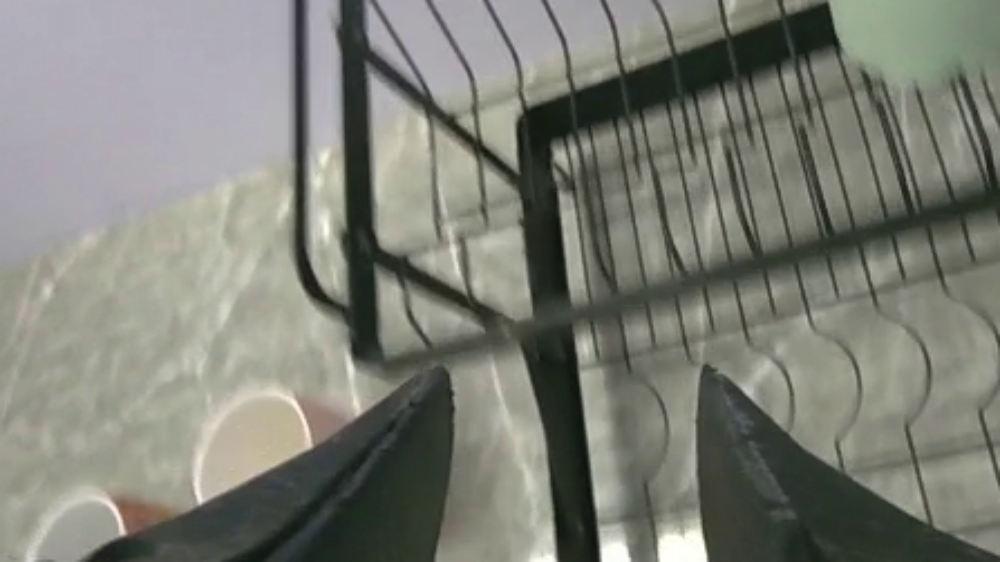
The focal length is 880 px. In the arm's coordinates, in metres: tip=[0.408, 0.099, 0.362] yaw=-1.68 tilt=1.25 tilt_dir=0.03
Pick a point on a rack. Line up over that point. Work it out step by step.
Rack: pixel (636, 204)
Going straight down, the gripper lands at: (874, 533)
Offset right in the image ≈ -0.127 m
Offset up in the image ≈ 0.206 m
Image right, in the arm's axes = (cos(yaw), sin(yaw)) = (cos(-1.68), sin(-1.68)) = (-0.109, -0.994)
Image up, in the arm's axes = (-sin(yaw), cos(yaw)) = (0.994, -0.109)
Move = offset right * image right + offset up * image up = -0.127 * (-0.109, -0.994) + 0.206 * (0.994, -0.109) = (0.219, 0.104) m
Target = tip + move = (0.408, 0.099) + (0.219, 0.104) = (0.627, 0.203) m
Distance to move = sqrt(0.219^2 + 0.104^2) = 0.242 m
Lined up before the move (within 0.02 m)? 0.242 >= 0.02, so no
